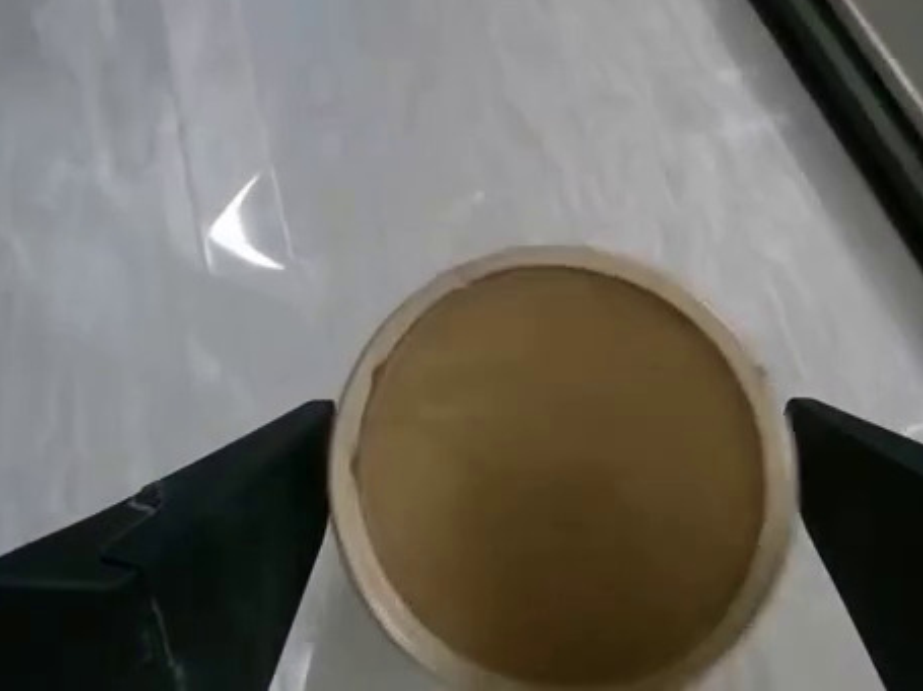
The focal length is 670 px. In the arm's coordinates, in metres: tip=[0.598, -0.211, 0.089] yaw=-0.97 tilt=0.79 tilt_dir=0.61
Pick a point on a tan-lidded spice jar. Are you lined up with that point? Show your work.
Tan-lidded spice jar: pixel (558, 458)
Where the gripper would land if lowered vertically: (577, 439)
Offset right in the image ≈ -0.004 m
Offset up in the image ≈ -0.006 m
Image right, in the arm's axes = (cos(yaw), sin(yaw)) = (cos(-0.97), sin(-0.97)) = (0.565, -0.825)
Image up, in the arm's axes = (-sin(yaw), cos(yaw)) = (0.825, 0.565)
Move = offset right × image right + offset up × image up = -0.004 × (0.565, -0.825) + (-0.006) × (0.825, 0.565) = (-0.007, 0.000) m
New position = tip + move = (0.598, -0.211) + (-0.007, 0.000) = (0.591, -0.211) m
Length of the move = √((-0.007)² + 0.000²) = 0.007 m
Lined up (within 0.02 m)? 0.007 < 0.02, so yes
